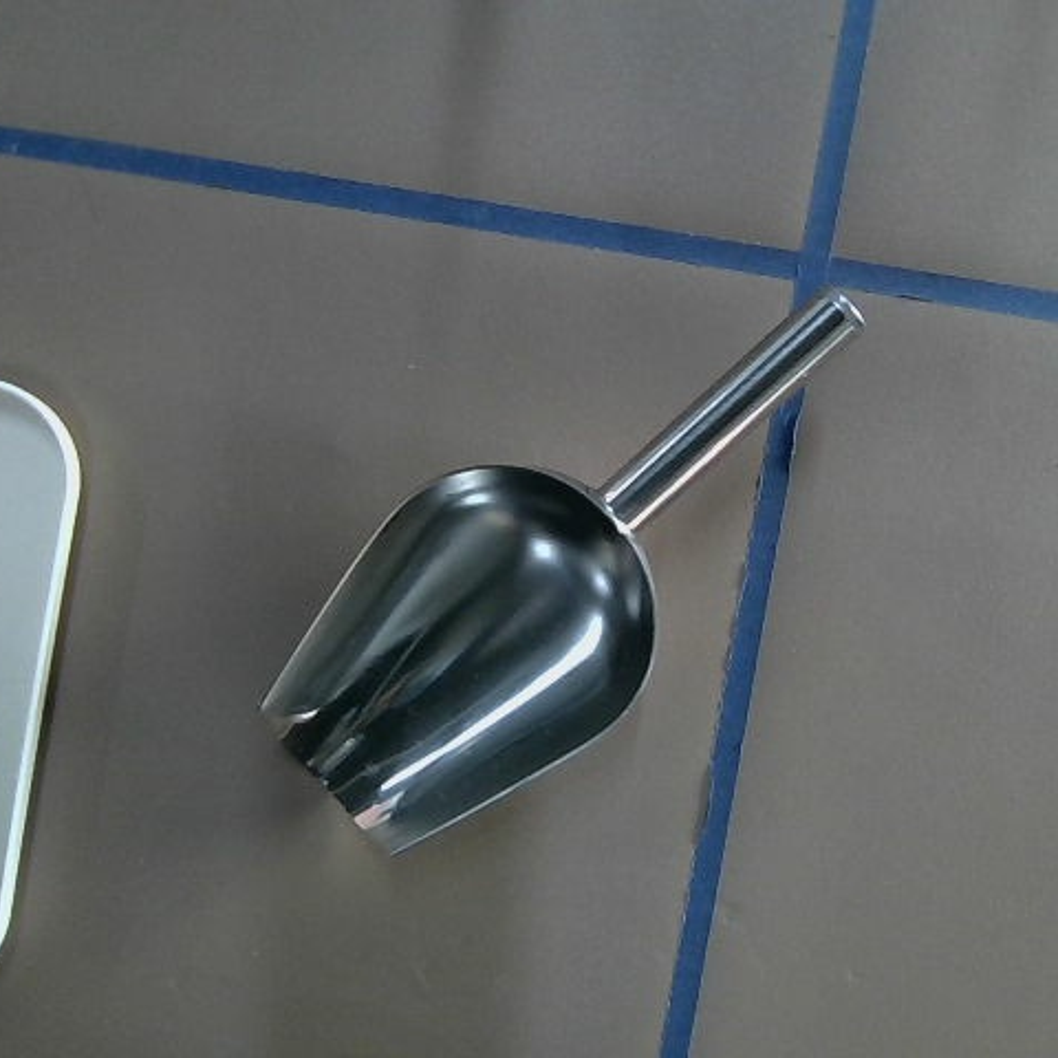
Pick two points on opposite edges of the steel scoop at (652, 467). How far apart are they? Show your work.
Actual size ≈ 23.3 cm
Edges: (330, 789), (829, 291)
Size in pixels = √((829 − 330)² + (789 − 291)²) = 705 px
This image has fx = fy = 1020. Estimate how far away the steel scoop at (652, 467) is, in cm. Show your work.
Depth = focal length × actual size / size in pixels = 1020 × 23.3 / 705 = 33.7 cm
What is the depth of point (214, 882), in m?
0.370
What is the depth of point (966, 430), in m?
0.357
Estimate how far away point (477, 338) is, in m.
0.362
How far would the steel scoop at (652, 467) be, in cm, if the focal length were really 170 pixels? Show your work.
Depth = focal length × actual size / size in pixels = 170 × 23.3 / 705 = 5.6 cm
